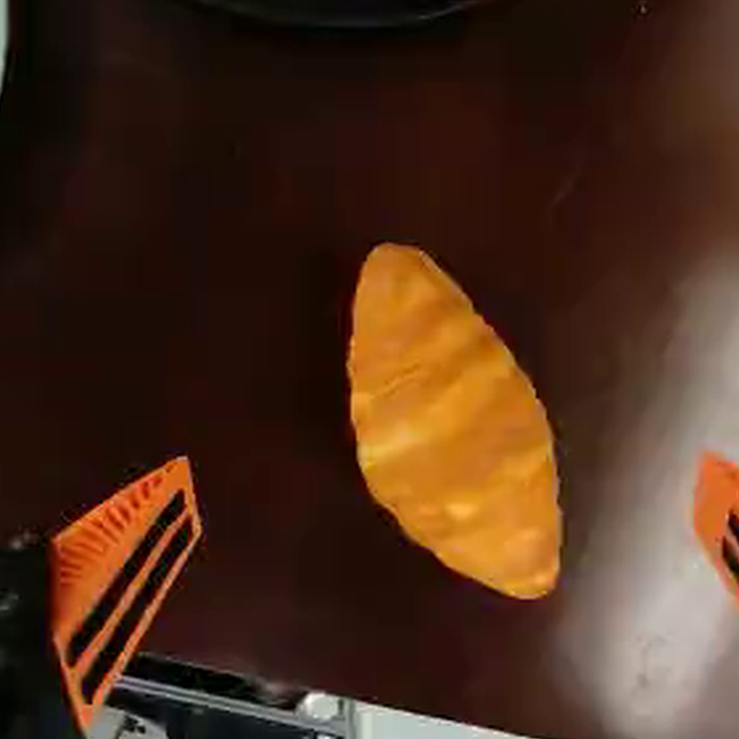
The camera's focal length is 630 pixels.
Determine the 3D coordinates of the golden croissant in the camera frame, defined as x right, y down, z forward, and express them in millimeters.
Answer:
(1, 30, 206)
